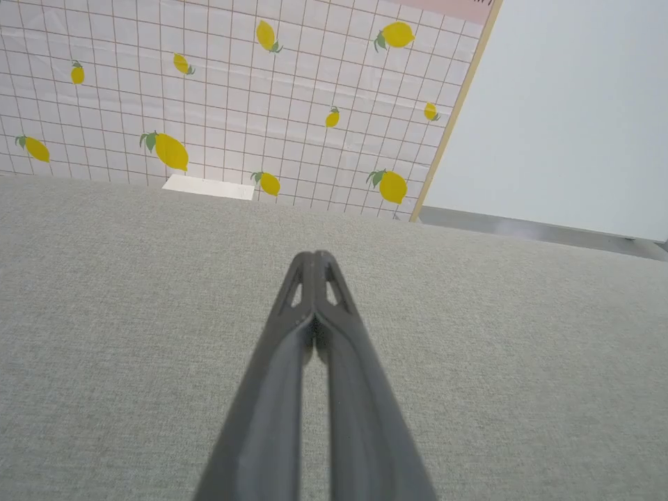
Query: How far into the scene is the point at 394,40, counting from the camera? In millimetres, please.
Result: 751mm.
Query: What's the depth of the point at 585,473 in this frame? In millimetres, please.
Result: Estimated at 210mm.
Query: How far does the camera sit from the point at 429,397? In millimetres, please.
Result: Looks like 227mm.
